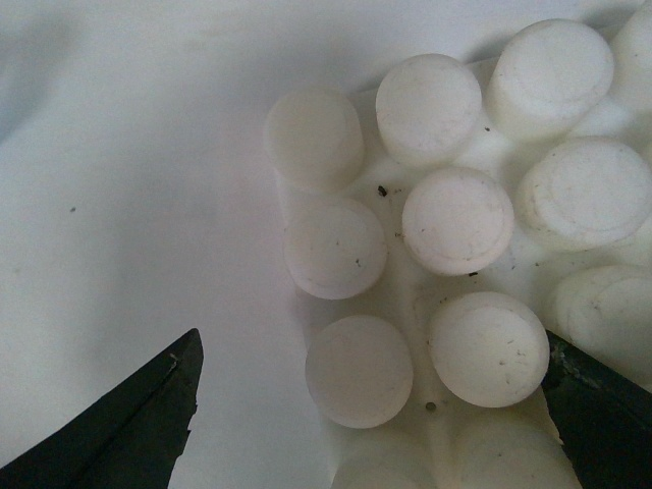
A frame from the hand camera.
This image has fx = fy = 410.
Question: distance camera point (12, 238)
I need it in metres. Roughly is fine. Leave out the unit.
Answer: 0.14

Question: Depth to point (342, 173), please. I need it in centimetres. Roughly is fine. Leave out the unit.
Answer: 10

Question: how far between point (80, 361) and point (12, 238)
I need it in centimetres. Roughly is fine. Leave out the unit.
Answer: 5

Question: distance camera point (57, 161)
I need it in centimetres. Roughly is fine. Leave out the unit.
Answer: 15

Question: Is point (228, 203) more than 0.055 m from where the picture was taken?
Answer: Yes.

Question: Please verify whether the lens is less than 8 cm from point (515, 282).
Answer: No.

